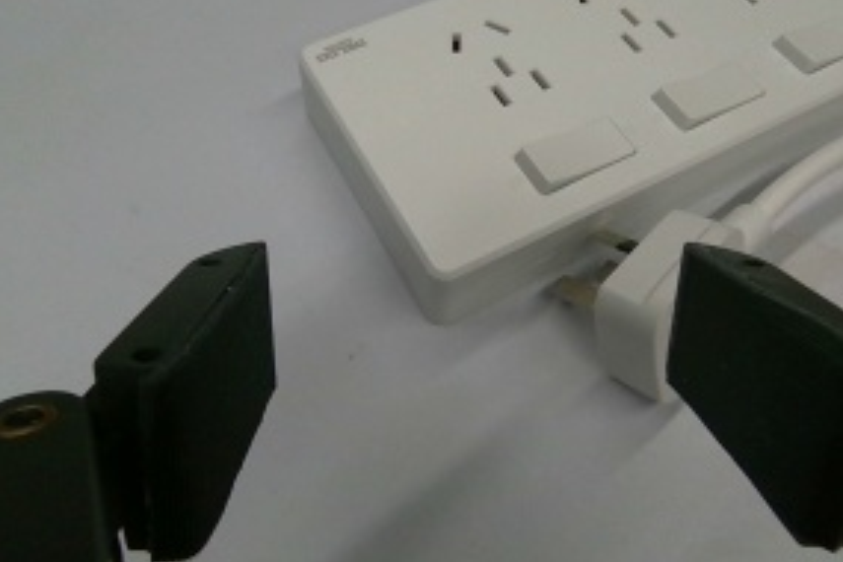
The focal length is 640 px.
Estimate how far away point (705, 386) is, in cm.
9.7
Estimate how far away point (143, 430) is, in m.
0.070
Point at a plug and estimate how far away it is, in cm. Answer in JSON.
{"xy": [625, 291], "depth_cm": 13.9}
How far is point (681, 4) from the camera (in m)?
0.194
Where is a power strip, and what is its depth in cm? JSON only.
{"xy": [596, 90], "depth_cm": 17.7}
